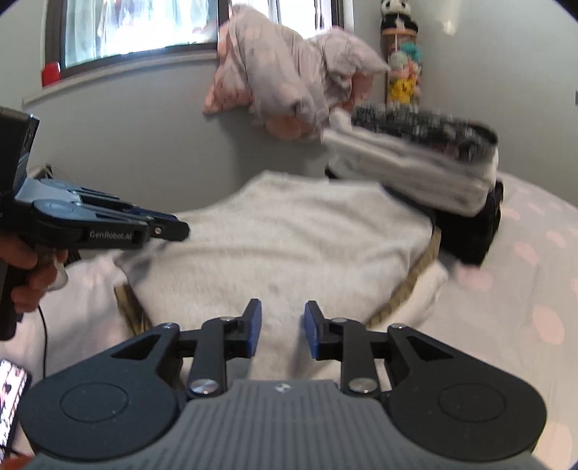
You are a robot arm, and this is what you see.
how about the surface at (481, 213), is it farther than 50 centimeters from the camera
No.
From where this photo was taken, how far away is the surface at (88, 122) (centimetres)? Reply in plain English.
From where the picture was taken, the surface at (88, 122) is about 77.9 centimeters away.
Q: distance between the surface at (463, 243) and the surface at (371, 187) (centimetres)? Reply in plain English.
The vector from the surface at (463, 243) to the surface at (371, 187) has a length of 19.5 centimeters.
Which one's further back, the surface at (371, 187) or the surface at (127, 418)? Reply in plain English.
Of the two, the surface at (371, 187) and the surface at (127, 418), the farther is the surface at (371, 187).
What's the camera depth reading for the surface at (327, 295) (centimetres)? Reply in plain English.
The surface at (327, 295) has a depth from the camera of 18.8 centimeters.
Work out whether the surface at (408, 90) or the surface at (463, 243) is the more distant one. Reply in plain English.
Between the surface at (408, 90) and the surface at (463, 243), the more distant from the lens is the surface at (408, 90).
Between the surface at (127, 418) and the surface at (481, 213), what's the distance (centimetres)? Reply in plain English.
Measured point to point, the surface at (127, 418) and the surface at (481, 213) are 42.1 centimeters apart.
